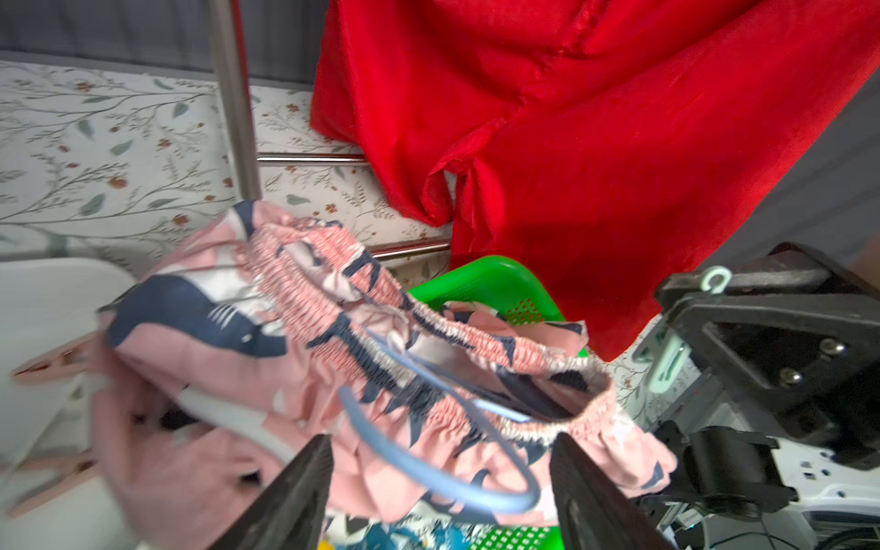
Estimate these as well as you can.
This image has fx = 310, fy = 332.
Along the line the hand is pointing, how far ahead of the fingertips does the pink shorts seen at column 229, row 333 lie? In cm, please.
~7.4 cm

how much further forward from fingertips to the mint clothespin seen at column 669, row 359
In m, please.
~0.072 m

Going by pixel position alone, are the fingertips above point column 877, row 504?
Yes

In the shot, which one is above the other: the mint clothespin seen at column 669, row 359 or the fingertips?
The mint clothespin seen at column 669, row 359

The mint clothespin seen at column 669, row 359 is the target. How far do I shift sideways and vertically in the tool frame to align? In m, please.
Right by 0.130 m and down by 0.030 m

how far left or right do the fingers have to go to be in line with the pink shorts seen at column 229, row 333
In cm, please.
Left by 11.4 cm

